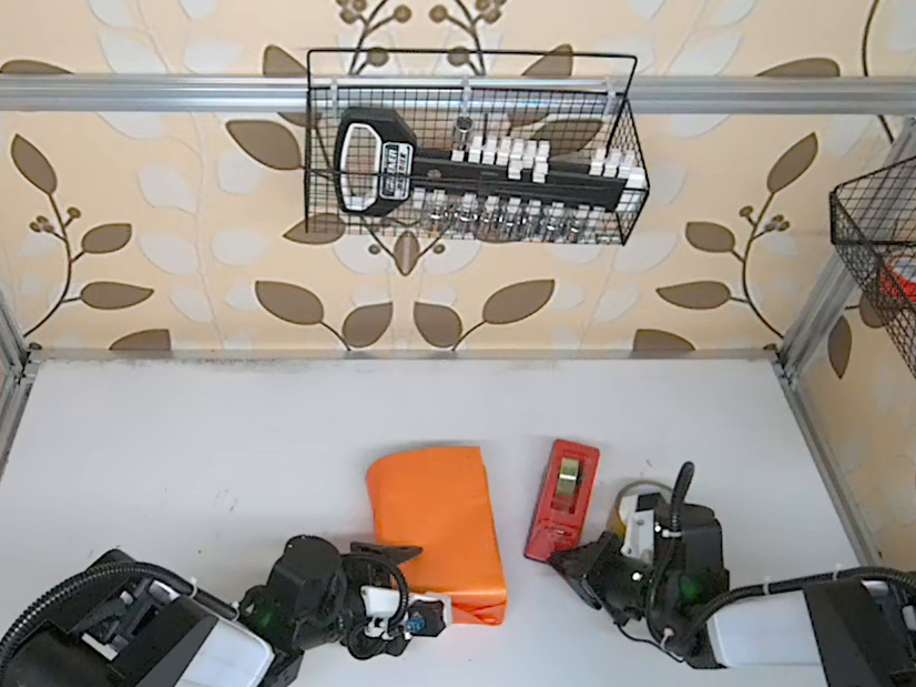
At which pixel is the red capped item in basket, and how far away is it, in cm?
(902, 282), 81.6 cm
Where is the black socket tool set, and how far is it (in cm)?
(379, 167), 85.4 cm
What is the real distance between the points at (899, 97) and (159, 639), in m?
0.99
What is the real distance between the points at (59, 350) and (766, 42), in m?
1.02
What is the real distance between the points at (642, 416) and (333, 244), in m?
0.51
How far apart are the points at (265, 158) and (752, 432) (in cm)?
76.0
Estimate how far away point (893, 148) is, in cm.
99.3
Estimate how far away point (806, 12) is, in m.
0.88
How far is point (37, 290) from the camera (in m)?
1.18
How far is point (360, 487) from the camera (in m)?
1.06
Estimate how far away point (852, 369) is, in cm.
114.5
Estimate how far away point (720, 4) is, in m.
0.87
